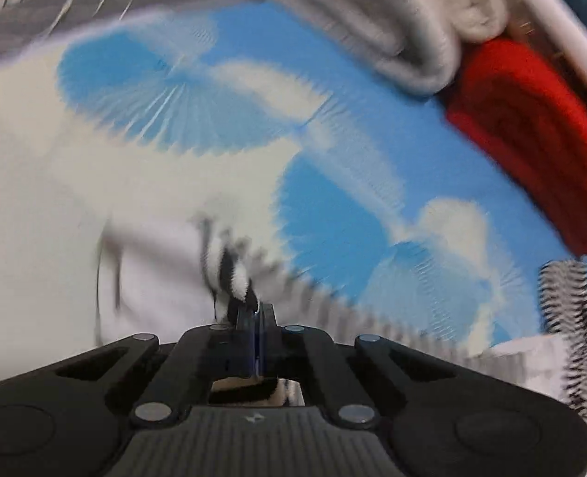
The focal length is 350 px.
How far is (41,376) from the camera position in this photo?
5.9 centimetres

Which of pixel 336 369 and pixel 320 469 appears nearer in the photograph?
pixel 320 469

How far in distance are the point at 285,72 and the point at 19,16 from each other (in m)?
0.415

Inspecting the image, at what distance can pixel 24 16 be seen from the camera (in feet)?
0.986

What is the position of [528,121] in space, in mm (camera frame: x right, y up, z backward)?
(486, 230, -559)

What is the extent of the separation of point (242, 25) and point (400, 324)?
519mm

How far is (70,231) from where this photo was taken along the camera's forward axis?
0.718ft

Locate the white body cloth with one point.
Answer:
(162, 277)

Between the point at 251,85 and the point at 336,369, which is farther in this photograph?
the point at 251,85

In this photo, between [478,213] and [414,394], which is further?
[478,213]

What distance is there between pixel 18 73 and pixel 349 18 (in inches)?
23.02

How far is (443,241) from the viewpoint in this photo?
41.3 centimetres

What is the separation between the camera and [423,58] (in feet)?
1.829

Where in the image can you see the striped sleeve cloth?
[232, 278]

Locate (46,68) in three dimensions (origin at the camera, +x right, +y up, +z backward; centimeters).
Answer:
(-27.5, 19.4, -28.4)

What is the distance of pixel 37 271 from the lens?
193mm

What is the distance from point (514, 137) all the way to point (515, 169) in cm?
8.0

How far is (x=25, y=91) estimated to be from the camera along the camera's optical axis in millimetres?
257

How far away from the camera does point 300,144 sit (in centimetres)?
39.0
